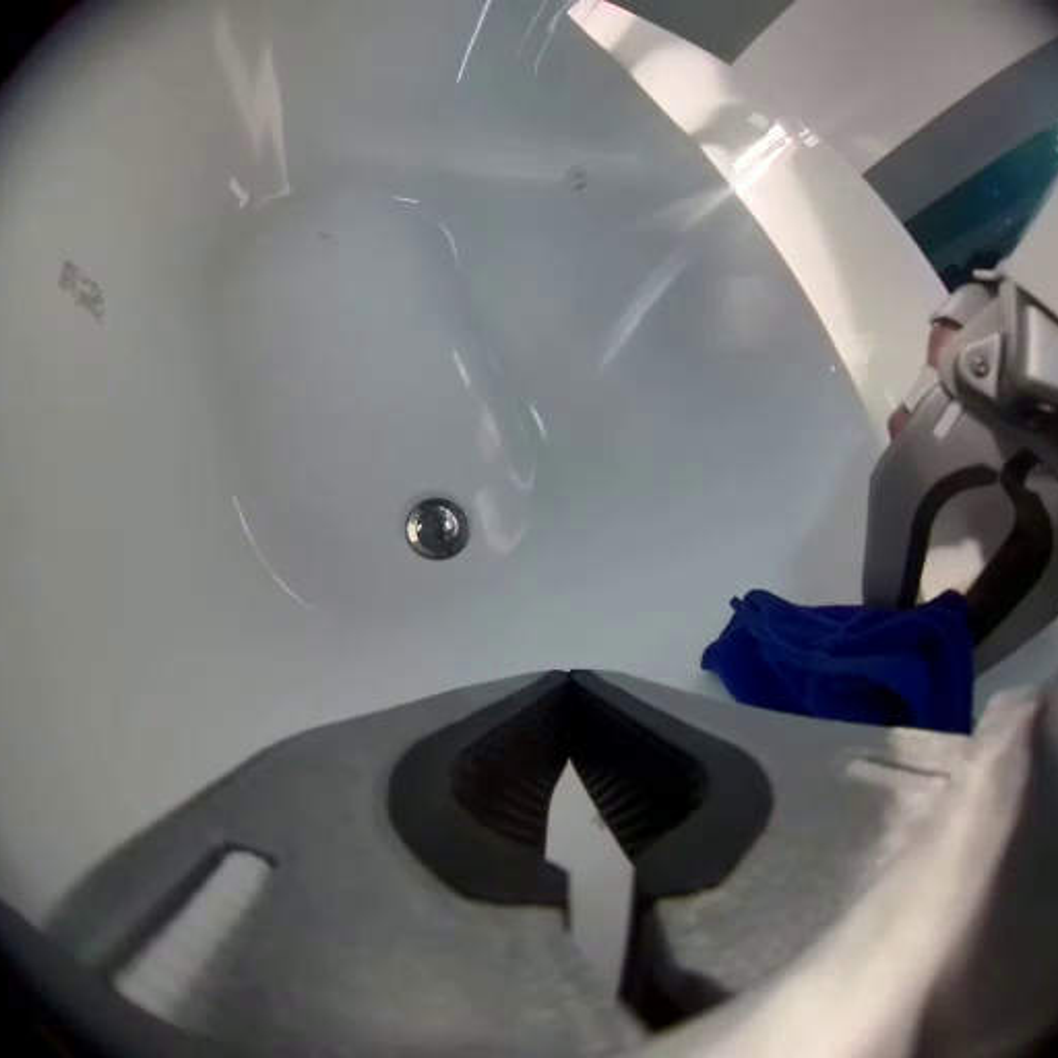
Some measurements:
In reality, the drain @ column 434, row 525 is 7.2 centimetres wide.
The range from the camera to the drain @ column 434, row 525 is 33.2 centimetres.
